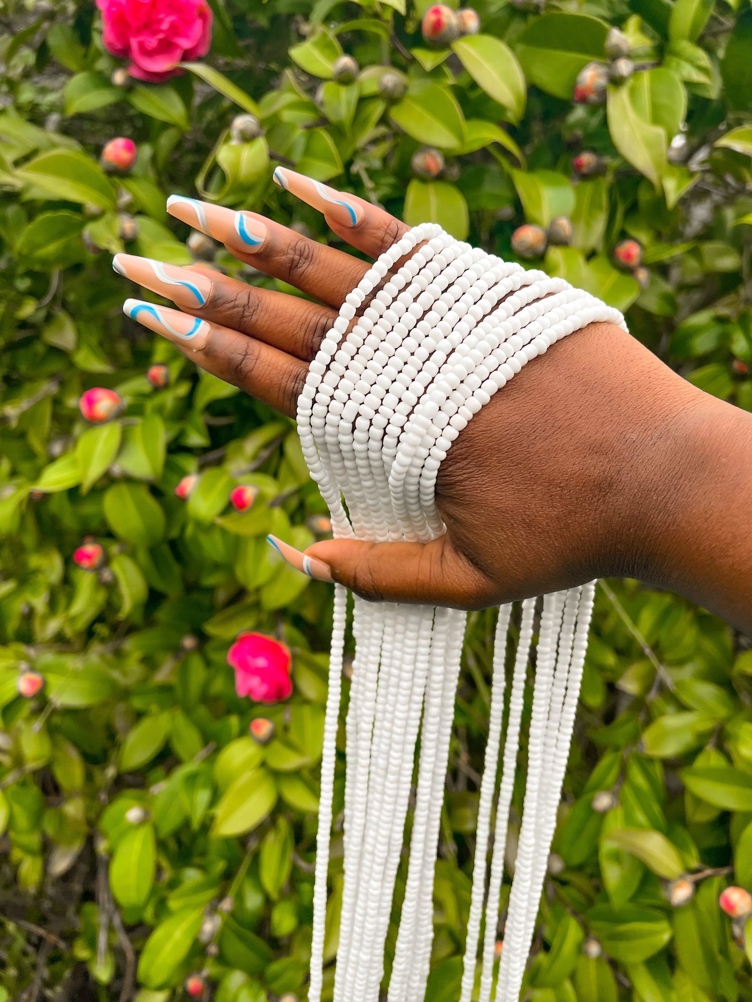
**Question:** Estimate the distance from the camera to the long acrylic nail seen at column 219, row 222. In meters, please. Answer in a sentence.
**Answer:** I'd say 0.235 meters.

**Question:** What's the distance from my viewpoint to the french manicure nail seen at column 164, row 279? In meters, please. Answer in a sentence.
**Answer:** It's about 0.238 meters away.

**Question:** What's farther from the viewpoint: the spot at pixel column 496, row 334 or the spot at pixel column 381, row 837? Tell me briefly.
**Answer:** the spot at pixel column 381, row 837

